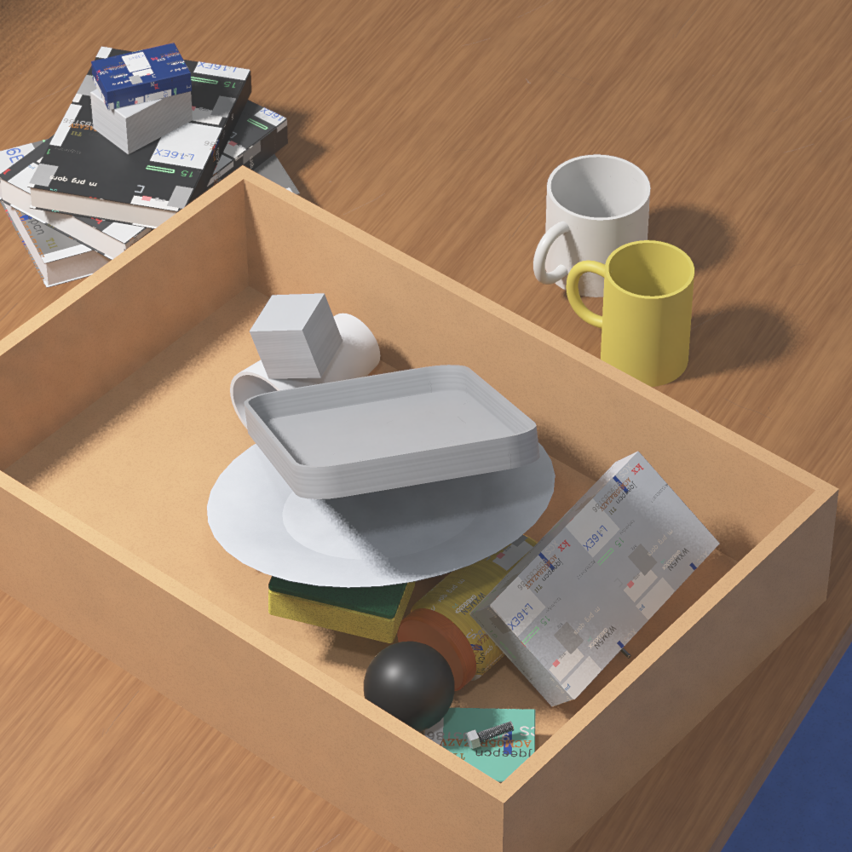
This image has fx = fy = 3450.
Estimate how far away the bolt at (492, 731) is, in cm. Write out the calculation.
Physical size: about 3.6 cm
Edges: (467, 741), (511, 724)
Apparent size = sqrt((511 - 467)^2 + (741 - 724)^2) = 47 px
Distance from the camera = focal length * physical size / apparent size = 3450 * 3.6 / 47 = 264.3 cm
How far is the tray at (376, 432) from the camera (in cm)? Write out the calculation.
Physical size: about 19.3 cm
Edges: (263, 451), (518, 410)
Apparent size = sqrt((518 - 263)^2 + (451 - 410)^2) = 258 px
Distance from the camera = focal length * physical size / apparent size = 3450 * 19.3 / 258 = 258.1 cm
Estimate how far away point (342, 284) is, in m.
2.83
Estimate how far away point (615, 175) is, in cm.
293.2
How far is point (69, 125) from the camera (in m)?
2.96
